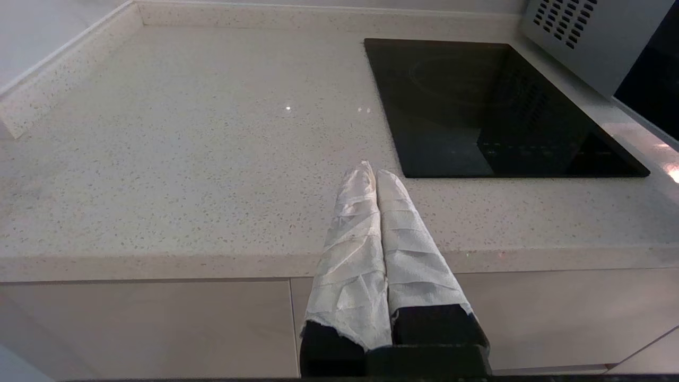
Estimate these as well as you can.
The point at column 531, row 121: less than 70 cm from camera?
yes
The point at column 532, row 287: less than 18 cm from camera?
no
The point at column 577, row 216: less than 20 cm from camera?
no
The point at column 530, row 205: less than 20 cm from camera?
no
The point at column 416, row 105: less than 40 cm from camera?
no
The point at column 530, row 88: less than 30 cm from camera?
no
